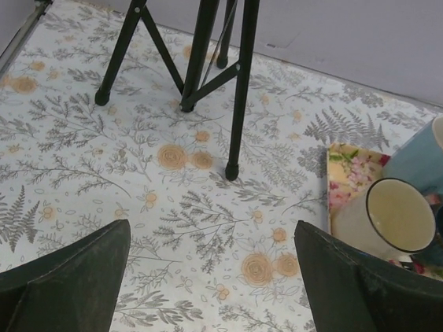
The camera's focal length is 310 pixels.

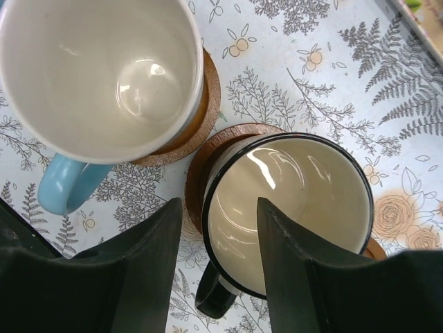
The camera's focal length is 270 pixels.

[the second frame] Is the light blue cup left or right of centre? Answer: Left
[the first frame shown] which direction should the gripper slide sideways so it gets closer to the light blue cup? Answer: Right
